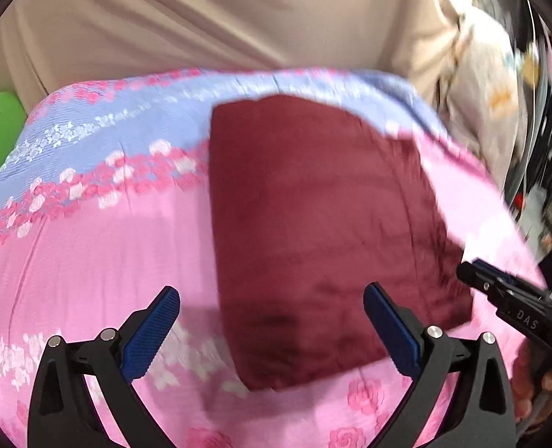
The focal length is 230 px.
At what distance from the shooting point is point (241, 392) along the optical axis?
0.150 meters

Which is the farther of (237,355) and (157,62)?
(157,62)

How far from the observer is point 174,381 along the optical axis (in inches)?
5.75

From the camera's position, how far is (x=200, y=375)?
15.4 cm

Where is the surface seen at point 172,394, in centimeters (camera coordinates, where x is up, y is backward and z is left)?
(-14.7, -13.8, 8.7)

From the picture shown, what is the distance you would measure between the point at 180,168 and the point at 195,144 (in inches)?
2.30

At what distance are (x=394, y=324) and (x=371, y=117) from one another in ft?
1.607

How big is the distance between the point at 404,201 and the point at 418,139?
350mm

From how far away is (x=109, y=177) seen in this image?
0.286 m

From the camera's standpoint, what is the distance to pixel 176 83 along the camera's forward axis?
43.5cm

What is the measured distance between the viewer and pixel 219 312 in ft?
0.630

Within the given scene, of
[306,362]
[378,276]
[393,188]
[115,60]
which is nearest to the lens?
[306,362]

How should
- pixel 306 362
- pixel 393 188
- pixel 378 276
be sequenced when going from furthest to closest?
pixel 393 188
pixel 378 276
pixel 306 362

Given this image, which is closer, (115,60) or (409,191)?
(409,191)

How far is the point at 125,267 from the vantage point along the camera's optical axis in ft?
0.666

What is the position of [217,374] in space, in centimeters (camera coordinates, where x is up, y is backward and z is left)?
(-12.8, -15.8, 4.8)

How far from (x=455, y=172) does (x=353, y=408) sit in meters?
0.517

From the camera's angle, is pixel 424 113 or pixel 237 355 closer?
pixel 237 355

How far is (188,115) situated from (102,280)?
32.4 cm

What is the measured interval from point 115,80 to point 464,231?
2.752 feet

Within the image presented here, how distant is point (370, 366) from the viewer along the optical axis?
16.3cm

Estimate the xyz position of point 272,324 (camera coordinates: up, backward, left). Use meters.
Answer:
(-0.068, -0.143, 0.002)

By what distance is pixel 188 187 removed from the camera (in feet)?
0.942
